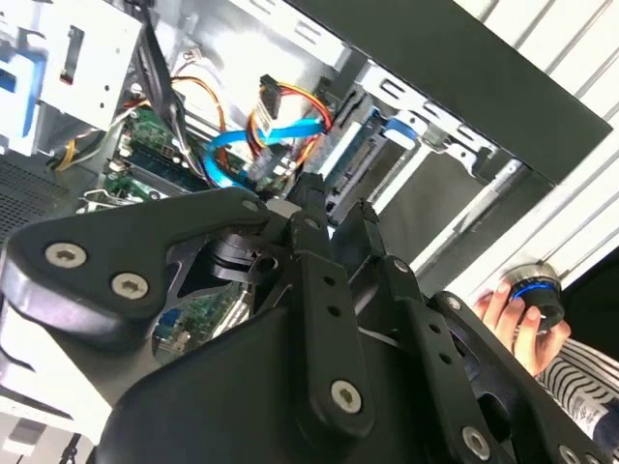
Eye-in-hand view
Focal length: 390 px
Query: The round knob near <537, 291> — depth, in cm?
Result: Around 43.3 cm
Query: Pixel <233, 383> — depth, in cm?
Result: Around 6.3 cm
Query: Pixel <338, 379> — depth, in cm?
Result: Around 6.5 cm
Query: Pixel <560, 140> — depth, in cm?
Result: Around 18.8 cm
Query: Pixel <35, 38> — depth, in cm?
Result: Around 17.8 cm
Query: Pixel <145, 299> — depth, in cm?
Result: Around 6.7 cm
